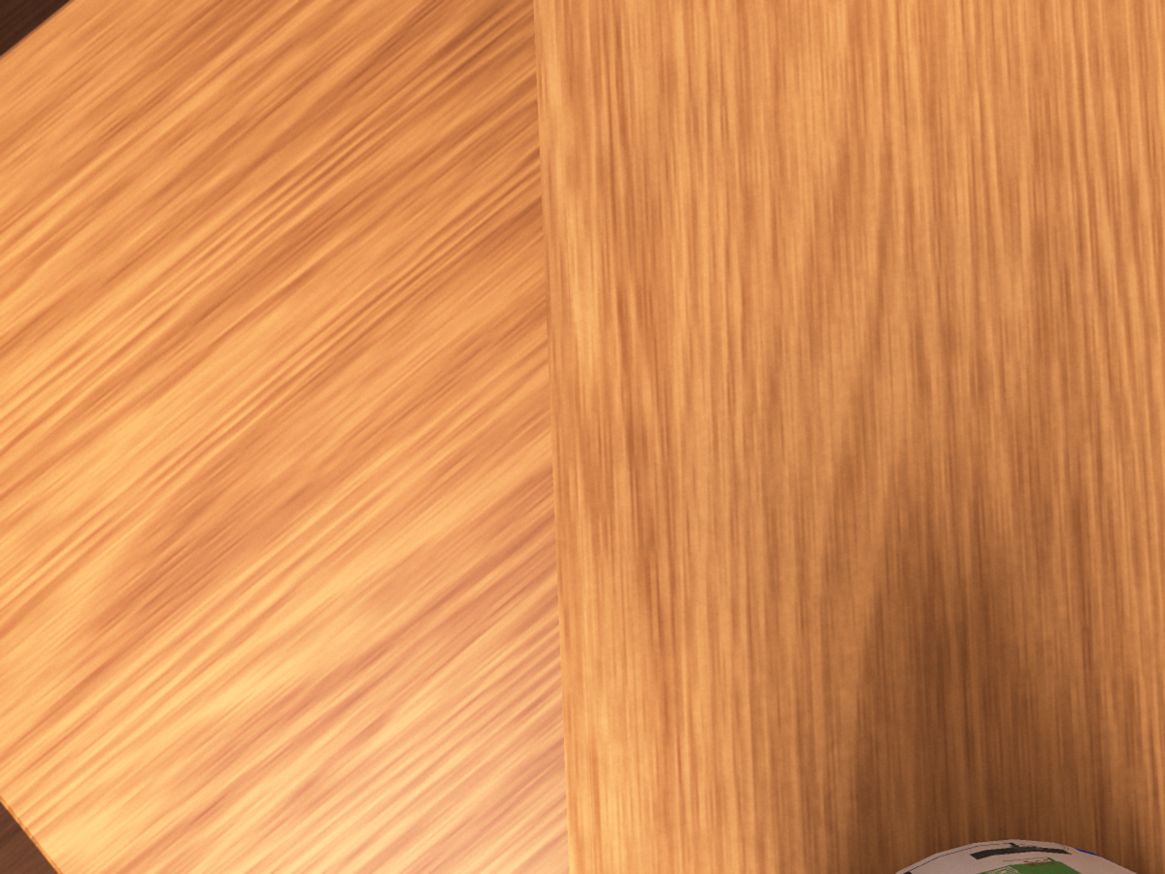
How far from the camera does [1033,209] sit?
41.2cm

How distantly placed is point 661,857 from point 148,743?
2.105 ft

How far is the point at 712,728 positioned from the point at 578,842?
28mm

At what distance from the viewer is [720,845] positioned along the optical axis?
406 mm

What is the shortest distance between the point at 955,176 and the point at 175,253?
0.658 m

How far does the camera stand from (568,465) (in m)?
0.410

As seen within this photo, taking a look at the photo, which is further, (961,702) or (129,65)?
(129,65)

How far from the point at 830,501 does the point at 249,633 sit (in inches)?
25.13

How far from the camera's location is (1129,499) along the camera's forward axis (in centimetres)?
40.9

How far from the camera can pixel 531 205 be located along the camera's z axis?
103.0cm

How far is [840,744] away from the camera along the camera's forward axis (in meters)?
0.407

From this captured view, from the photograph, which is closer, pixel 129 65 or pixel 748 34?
pixel 748 34

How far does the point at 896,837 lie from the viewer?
406mm

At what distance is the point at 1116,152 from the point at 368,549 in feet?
2.099

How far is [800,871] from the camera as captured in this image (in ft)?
1.331

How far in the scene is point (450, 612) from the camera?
1020 mm

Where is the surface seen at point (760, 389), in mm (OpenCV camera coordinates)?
(29, -8, 410)

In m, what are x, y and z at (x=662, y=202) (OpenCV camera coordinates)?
(0.013, -0.038, 0.412)

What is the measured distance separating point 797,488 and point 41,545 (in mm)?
664

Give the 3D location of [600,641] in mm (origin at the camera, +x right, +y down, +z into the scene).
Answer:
(3, 33, 408)
